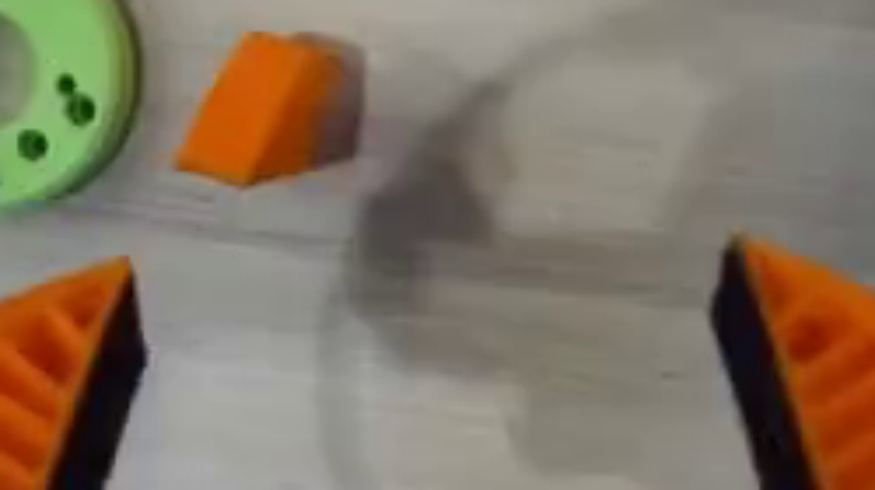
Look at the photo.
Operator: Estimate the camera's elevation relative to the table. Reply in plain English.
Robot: The camera is at 0.40 m.
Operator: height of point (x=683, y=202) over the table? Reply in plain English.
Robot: Its height is 0.00 m.
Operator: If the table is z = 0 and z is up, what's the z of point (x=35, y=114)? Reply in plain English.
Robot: Its height is 0.02 m.
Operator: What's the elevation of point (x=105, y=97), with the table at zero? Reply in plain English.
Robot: It's 0.02 m up.
